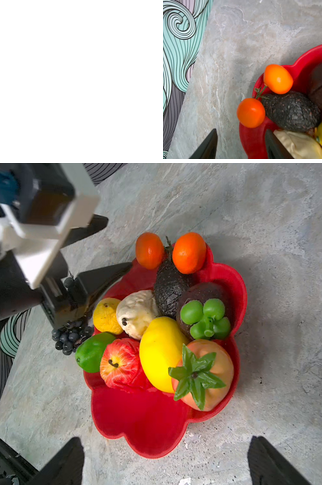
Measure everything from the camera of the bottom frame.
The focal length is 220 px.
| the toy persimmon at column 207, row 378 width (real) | 4.6 centimetres |
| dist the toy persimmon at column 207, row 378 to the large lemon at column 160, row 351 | 7.6 centimetres |
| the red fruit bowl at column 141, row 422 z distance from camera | 27.0 centimetres |
